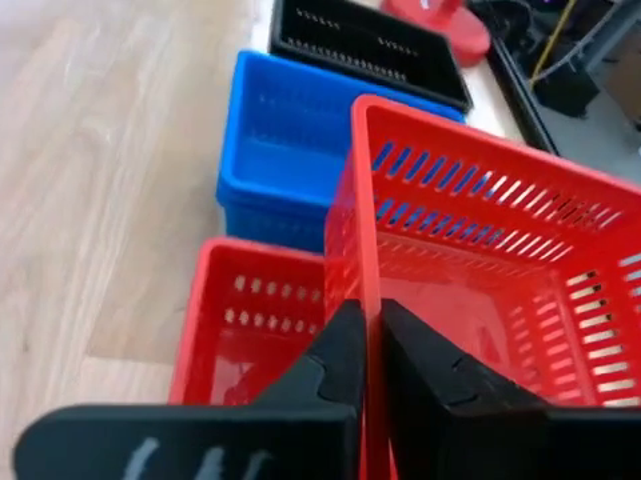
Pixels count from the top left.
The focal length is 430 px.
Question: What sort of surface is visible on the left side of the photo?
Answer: It is a light-coloured surface with a wood-grain look.

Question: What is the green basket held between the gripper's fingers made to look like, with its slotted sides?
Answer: The basket between the gripper's fingers is red, not green.

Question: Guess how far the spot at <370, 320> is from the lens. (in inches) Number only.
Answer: 3.7

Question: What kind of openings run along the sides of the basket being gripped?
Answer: Its sides have rows of narrow, elongated slots.

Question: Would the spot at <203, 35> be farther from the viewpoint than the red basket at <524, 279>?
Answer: Yes

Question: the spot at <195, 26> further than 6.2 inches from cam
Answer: Yes

